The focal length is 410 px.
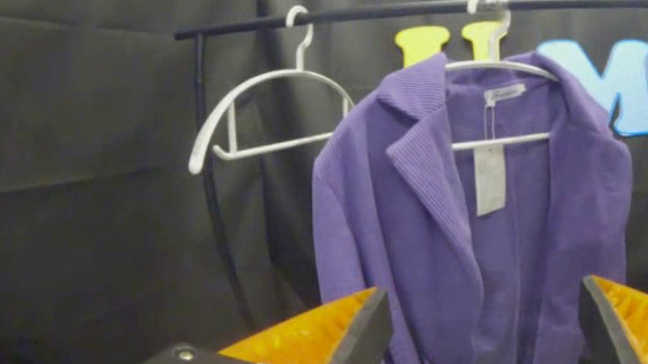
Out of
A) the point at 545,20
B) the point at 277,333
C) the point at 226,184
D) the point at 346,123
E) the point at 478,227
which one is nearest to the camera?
the point at 277,333

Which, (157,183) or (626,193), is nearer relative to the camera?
(626,193)

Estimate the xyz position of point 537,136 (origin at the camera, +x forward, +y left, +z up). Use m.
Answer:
(0.435, -0.262, 0.058)

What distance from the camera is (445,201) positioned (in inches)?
13.73

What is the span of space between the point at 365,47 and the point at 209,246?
0.80 meters

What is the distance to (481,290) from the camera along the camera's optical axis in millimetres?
376

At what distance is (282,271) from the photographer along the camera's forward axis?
4.304 ft

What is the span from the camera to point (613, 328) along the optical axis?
0.09 metres

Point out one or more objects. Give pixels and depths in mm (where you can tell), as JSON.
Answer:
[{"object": "grey tag", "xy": [490, 177], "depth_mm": 447}, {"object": "bare hanger", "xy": [260, 113]}, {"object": "white hanger", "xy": [496, 70]}, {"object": "rack", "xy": [504, 3]}, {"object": "purple jacket", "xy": [472, 244]}]

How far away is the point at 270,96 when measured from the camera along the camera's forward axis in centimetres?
121.9

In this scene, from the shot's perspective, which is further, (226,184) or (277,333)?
(226,184)

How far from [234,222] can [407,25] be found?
831mm

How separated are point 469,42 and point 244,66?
0.70 meters

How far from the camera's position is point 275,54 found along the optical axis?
1.20 metres

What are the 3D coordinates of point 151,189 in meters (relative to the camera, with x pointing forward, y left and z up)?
(0.995, 0.467, -0.050)

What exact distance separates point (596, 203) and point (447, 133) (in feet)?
0.76

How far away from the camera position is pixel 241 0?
1.20 meters

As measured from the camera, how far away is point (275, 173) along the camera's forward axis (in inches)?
48.71
